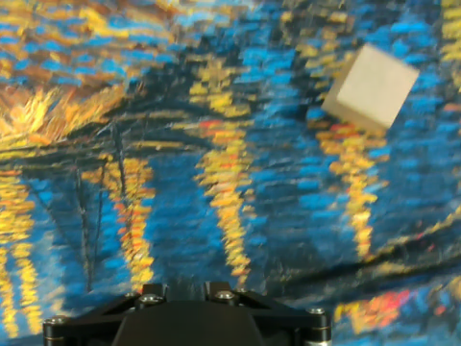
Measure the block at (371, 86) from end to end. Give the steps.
Actual span ≈ 7.4 cm
Endpoints: (352, 122), (389, 55)
Span in pixels = √((389 - 352)² + (122 - 55)²) = 77 px
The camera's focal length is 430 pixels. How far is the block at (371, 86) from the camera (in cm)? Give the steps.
Depth = focal length · actual span / span in pixels = 430 · 7.4 / 77 = 41.3 cm
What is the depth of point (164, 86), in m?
0.493
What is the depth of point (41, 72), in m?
0.502
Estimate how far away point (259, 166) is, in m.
0.488
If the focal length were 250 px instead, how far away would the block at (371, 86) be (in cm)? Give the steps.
Depth = focal length · actual span / span in pixels = 250 · 7.4 / 77 = 24.0 cm
